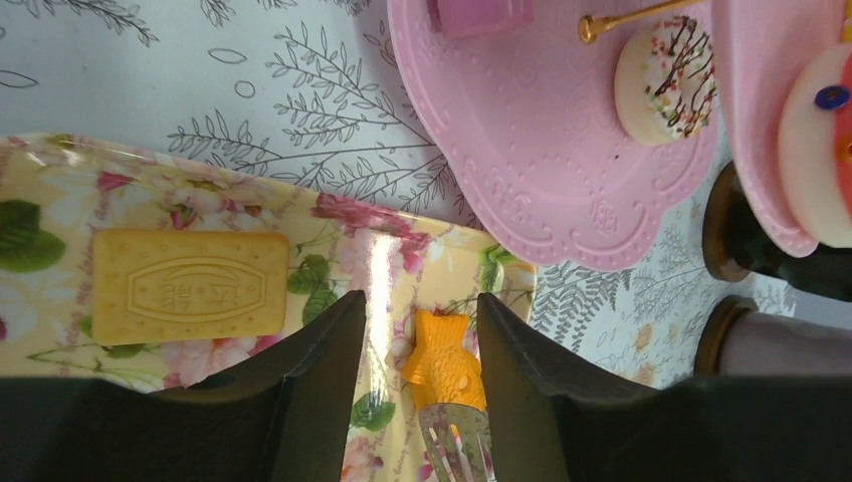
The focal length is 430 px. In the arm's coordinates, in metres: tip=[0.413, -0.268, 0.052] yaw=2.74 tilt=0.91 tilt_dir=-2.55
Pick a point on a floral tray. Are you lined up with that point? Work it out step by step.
Floral tray: at (83, 186)
Going straight down, the gripper lands at: (369, 278)
Offset right in the image ≈ -0.092 m
Offset up in the image ≈ 0.039 m
Image right, in the arm's axes = (cos(yaw), sin(yaw)) = (cos(2.74), sin(2.74)) = (-0.920, 0.391)
Image up, in the arm's axes = (-sin(yaw), cos(yaw)) = (-0.391, -0.920)
Move = offset right * image right + offset up * image up = -0.092 * (-0.920, 0.391) + 0.039 * (-0.391, -0.920) = (0.069, -0.072) m
New position = tip + move = (0.413, -0.268) + (0.069, -0.072) = (0.482, -0.340) m
Length of the move = sqrt(0.069^2 + (-0.072)^2) = 0.100 m
Lined up (within 0.02 m)? 0.100 >= 0.02, so no
